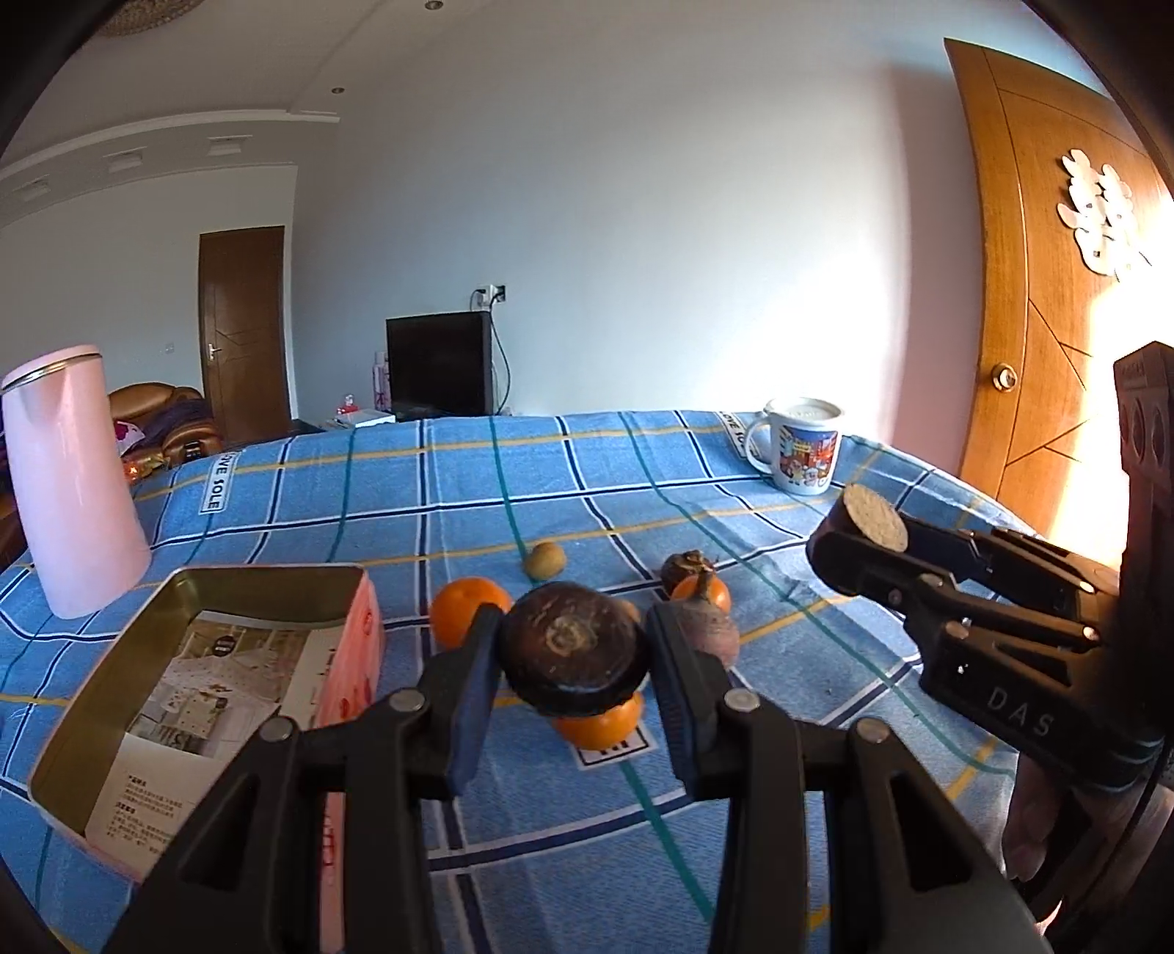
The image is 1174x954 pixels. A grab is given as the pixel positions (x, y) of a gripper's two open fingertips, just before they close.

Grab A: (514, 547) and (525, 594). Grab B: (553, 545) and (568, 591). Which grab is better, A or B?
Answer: B

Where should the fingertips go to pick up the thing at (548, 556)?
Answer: [[500, 566], [590, 569]]

